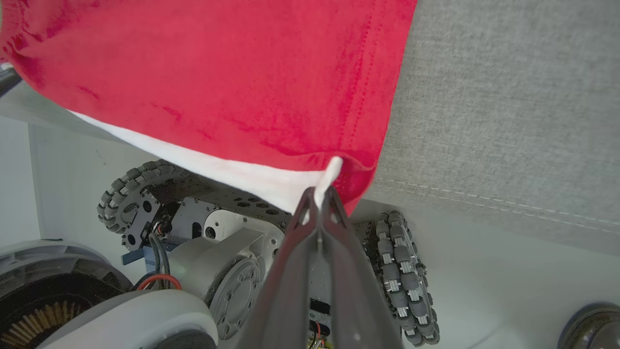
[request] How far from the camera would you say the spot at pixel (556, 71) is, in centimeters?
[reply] 9.0 cm
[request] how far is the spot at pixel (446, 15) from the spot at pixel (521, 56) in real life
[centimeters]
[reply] 3.4 cm
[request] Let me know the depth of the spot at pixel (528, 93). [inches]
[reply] 3.7 in
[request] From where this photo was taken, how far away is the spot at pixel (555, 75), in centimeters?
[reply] 9.0 cm
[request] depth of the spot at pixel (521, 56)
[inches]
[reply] 3.6 in
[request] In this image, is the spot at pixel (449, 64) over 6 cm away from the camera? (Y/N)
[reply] Y
